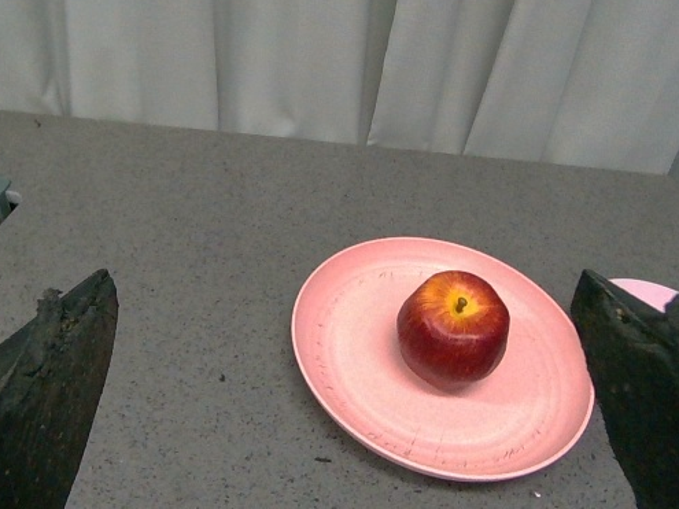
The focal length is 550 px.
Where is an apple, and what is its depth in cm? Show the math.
Pixel: (451, 324)
Edge pixels: (413, 371), (495, 289)
Size in the image = sqrt((495 - 413)^2 + (371 - 289)^2) = 116 px
True size: about 8.3 cm
Distance = focal length * true size / size in the image = 550 * 8.3 / 116 = 39.4 cm
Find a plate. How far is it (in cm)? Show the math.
Pixel: (516, 420)
Edge pixels: (302, 289), (583, 430)
Size in the image = sqrt((583 - 302)^2 + (430 - 289)^2) = 314 px
True size: about 22.4 cm
Distance = focal length * true size / size in the image = 550 * 22.4 / 314 = 39.2 cm
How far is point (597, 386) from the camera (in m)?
0.091
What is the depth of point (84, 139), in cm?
71.5
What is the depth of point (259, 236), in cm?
56.3
